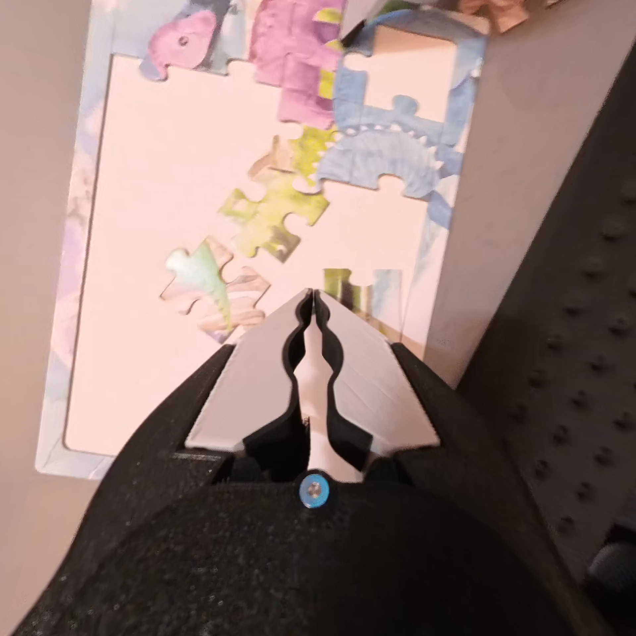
Q1. So how far away from us is the point at (75, 169) in this picture (cm)? Format: JSON
A1. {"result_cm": 15.0}

Q2. please estimate depth for the puzzle tray at (86, 240)
Measure in cm. Format: JSON
A2. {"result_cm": 15.2}

Q3. How far does the camera sit from the point at (335, 202) (cm)? Format: JSON
A3. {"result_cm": 15.6}

Q4. Could you tell me how far apart the puzzle tray at (86, 240) and the point at (335, 202) really are (cm)? Format: JSON
A4. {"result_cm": 14.4}

